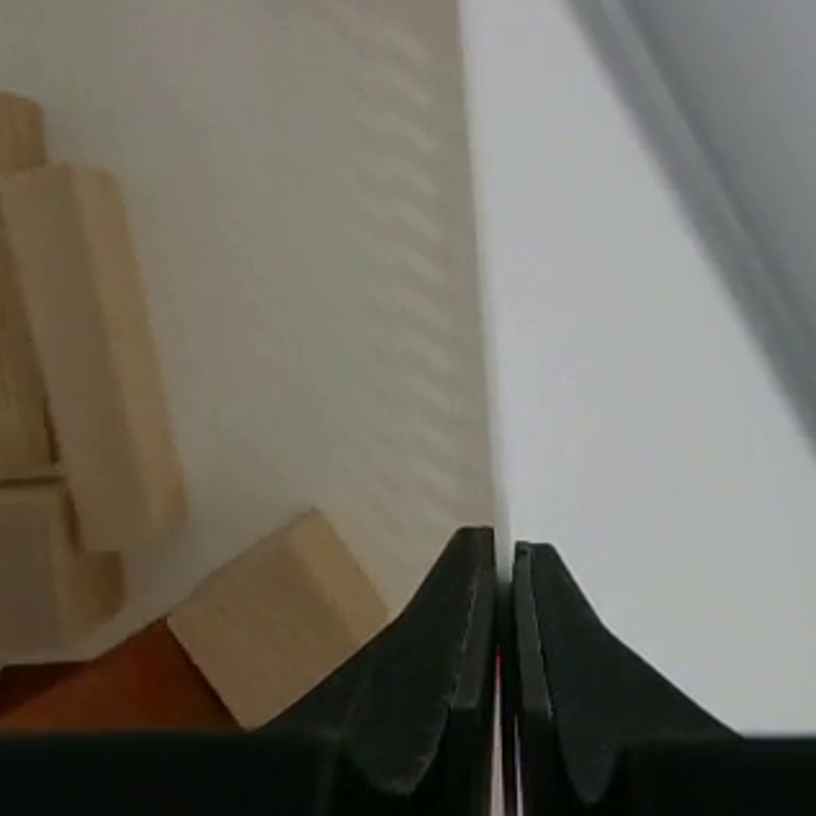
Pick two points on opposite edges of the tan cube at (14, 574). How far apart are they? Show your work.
Actual size ≈ 3.8 cm
Opposite edges: (3, 489), (25, 652)
Size in the image = √((25 − 3)² + (652 − 489)²) = 164 px
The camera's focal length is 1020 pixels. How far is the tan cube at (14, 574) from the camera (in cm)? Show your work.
Depth = focal length × actual size / size in the image = 1020 × 3.8 / 164 = 23.6 cm
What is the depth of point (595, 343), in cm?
42.3
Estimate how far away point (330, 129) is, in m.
0.233
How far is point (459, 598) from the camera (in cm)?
11.0
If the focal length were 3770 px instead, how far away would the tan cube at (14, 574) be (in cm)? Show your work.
Depth = focal length × actual size / size in the image = 3770 × 3.8 / 164 = 87.4 cm
